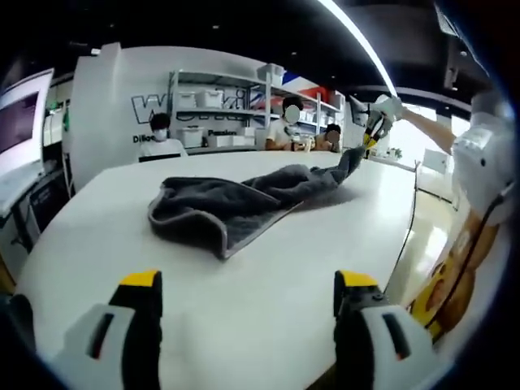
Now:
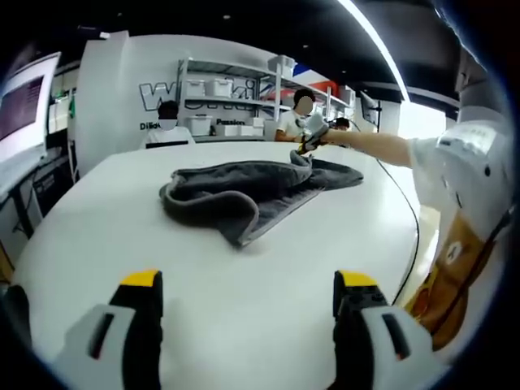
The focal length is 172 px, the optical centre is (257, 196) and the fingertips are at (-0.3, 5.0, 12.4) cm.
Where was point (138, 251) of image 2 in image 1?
[128, 264]
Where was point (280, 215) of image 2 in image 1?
[264, 225]
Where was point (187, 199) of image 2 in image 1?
[169, 216]
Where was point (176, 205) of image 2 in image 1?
[157, 224]
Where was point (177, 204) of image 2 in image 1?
[157, 223]
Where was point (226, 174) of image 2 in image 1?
[209, 190]
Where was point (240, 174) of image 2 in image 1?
[221, 190]
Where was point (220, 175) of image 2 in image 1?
[204, 190]
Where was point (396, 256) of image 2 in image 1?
[385, 256]
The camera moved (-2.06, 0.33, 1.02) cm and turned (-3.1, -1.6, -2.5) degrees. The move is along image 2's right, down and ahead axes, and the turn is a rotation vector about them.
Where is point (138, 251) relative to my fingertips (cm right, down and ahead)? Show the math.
In image 1: (128, 264)
Lens distortion: too large to triangulate
Depth by eye ~ 16.7 cm
Right of the camera ~ -14.7 cm
Down from the camera ~ 6.8 cm
Offset = (right, down, depth) - fingertips = (-14.7, 6.8, 16.7) - (-0.3, 5.0, 12.4) = (-14.4, 1.8, 4.3) cm
Is that point where the fingertips would close? no
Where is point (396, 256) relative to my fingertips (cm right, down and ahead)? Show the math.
In image 1: (385, 256)
Lens distortion: too large to triangulate
Depth by eye ~ 18.1 cm
Right of the camera ~ 20.9 cm
Down from the camera ~ 8.9 cm
Offset = (right, down, depth) - fingertips = (20.9, 8.9, 18.1) - (-0.3, 5.0, 12.4) = (21.2, 3.9, 5.7) cm
Is that point where the fingertips would close? no
